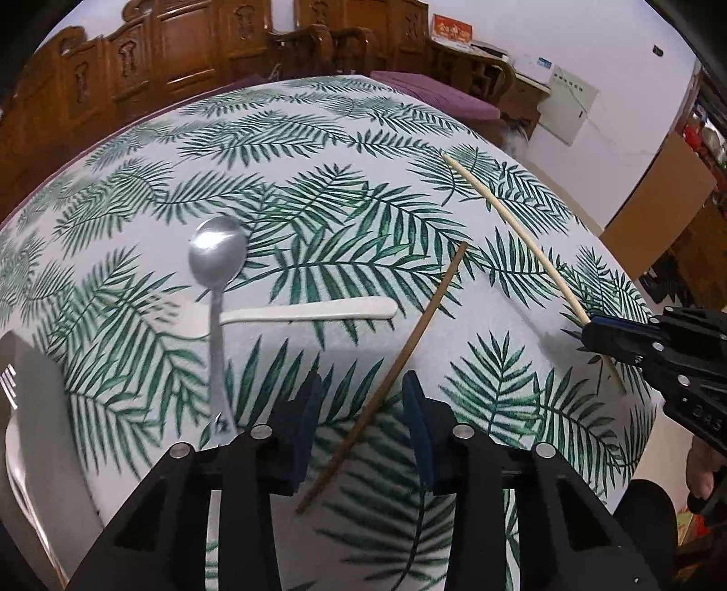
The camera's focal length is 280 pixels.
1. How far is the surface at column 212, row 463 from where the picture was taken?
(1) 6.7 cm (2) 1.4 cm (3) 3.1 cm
(1) 6.7 cm
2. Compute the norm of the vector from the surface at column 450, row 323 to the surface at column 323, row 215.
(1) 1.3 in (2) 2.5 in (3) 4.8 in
(3) 4.8 in
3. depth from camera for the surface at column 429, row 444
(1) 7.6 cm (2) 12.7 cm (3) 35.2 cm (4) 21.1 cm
(1) 7.6 cm
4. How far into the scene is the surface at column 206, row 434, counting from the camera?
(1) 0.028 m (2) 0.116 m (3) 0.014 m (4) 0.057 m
(2) 0.116 m
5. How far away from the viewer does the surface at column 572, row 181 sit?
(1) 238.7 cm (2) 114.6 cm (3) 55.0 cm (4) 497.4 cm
(2) 114.6 cm
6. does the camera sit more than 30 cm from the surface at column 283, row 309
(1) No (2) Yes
(1) No
